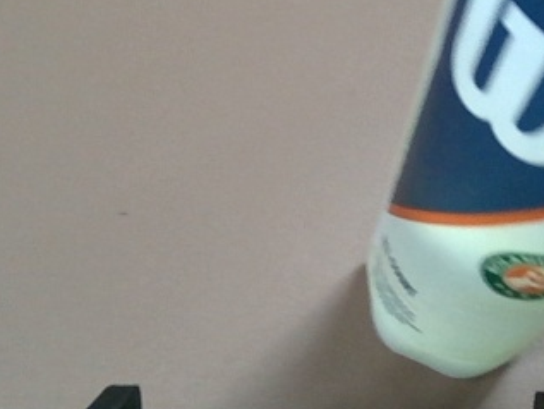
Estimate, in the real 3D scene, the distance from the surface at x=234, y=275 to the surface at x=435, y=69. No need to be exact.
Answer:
6 inches.
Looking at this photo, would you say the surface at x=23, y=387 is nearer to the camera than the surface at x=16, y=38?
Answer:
Yes.
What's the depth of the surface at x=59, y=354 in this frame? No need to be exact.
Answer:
11 inches.
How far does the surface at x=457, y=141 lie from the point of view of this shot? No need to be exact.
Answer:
6 inches.
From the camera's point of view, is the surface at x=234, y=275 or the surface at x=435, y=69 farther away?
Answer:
The surface at x=234, y=275.
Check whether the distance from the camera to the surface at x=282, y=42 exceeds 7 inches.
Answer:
Yes.
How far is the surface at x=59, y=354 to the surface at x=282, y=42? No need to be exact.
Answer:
7 inches.
